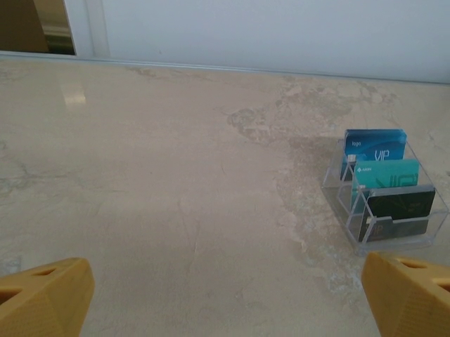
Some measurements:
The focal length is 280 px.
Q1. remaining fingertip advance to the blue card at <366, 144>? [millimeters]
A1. 231

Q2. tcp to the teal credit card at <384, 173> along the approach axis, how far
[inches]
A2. 8.2

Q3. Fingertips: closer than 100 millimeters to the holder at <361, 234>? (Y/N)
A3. N.

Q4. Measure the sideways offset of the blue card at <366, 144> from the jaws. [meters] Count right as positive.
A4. 0.167

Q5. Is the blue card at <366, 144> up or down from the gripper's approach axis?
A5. down

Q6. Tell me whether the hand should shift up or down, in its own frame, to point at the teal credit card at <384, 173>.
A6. down

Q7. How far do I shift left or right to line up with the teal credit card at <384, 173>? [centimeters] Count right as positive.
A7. 18.4

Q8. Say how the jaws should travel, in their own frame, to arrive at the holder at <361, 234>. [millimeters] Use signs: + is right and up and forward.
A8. [149, -123, 164]

